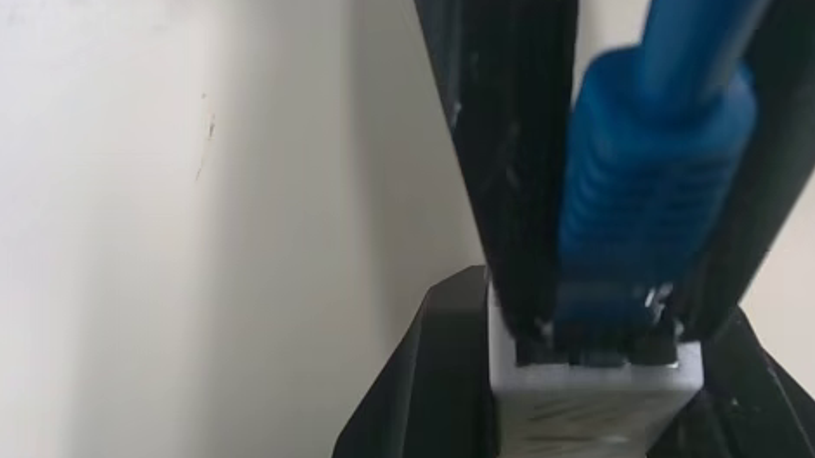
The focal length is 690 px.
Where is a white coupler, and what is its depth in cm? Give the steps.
Position in the image: (593, 403)
Endpoints: (489, 383), (698, 389)
Apparent size = √((698 − 489)² + (389 − 383)²) = 209 px
Physical size ≈ 2.0 cm
Distance = focal length × physical size / apparent size = 690 × 2.0 / 209 = 6.6 cm
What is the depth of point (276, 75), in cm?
12.0
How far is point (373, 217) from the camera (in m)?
0.108
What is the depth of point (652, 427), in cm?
7.4
